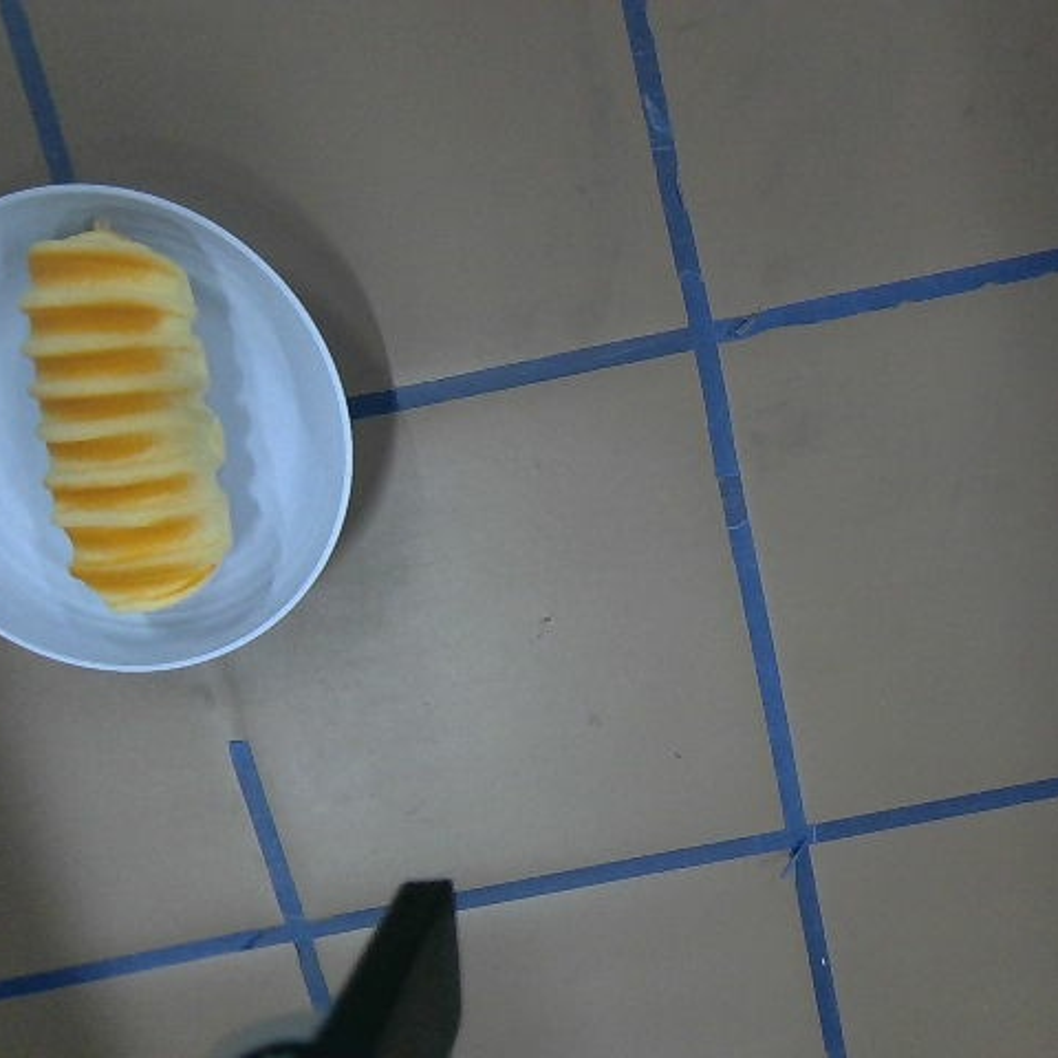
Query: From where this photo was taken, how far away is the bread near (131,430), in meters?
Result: 0.397m.
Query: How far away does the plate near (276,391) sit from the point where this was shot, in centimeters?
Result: 43.7cm.
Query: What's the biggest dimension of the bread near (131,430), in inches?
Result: 5.9in.
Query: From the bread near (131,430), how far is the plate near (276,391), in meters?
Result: 0.061m.
